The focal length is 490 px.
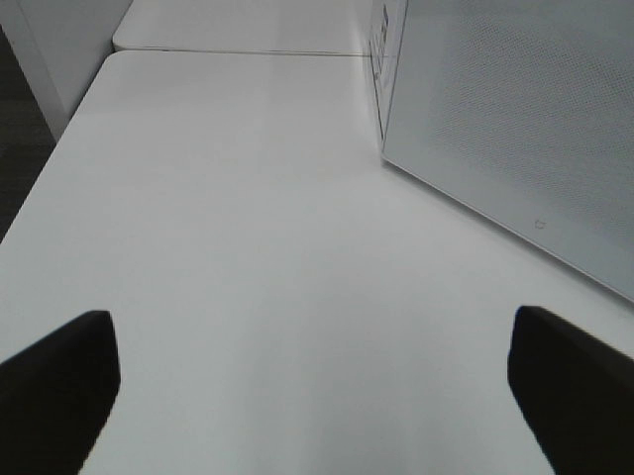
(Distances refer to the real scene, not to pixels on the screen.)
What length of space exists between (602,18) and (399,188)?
0.829ft

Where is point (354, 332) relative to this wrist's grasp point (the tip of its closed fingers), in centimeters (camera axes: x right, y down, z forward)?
(3.1, 6.2, 26.9)

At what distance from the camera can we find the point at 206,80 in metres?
0.634

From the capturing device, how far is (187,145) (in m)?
0.548

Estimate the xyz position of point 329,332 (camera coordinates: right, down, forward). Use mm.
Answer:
(11, 93, 391)

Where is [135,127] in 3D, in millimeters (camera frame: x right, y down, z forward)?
(-208, -103, 569)

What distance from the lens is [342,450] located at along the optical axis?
0.330m

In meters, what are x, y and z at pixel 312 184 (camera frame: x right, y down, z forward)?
(-0.003, -0.033, 0.506)

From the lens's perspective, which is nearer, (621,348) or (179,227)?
(621,348)

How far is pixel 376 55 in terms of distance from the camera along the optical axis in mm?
602

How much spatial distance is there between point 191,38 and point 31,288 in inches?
17.17

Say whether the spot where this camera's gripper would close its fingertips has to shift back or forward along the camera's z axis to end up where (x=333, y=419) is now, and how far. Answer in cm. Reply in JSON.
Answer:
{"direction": "forward", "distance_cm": 22.3}

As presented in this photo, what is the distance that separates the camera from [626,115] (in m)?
0.288

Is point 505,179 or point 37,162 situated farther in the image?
point 37,162

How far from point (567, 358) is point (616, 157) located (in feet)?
0.847

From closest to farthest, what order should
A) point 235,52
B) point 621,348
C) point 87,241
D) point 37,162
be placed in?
point 621,348, point 87,241, point 235,52, point 37,162

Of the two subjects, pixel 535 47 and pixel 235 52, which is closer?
pixel 535 47

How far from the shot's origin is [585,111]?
0.307 metres

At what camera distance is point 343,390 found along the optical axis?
0.358 meters

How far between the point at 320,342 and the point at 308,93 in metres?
0.345

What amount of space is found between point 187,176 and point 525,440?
1.253 feet

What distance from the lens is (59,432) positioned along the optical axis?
0.095 m

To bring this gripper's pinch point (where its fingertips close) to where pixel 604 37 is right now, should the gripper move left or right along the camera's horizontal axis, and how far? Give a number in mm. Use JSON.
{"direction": "right", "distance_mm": 164}

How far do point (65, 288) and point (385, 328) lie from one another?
270 millimetres

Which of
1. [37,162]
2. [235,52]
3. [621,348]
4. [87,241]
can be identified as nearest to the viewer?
[621,348]

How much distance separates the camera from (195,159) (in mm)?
531

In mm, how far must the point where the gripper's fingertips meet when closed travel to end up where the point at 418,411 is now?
263
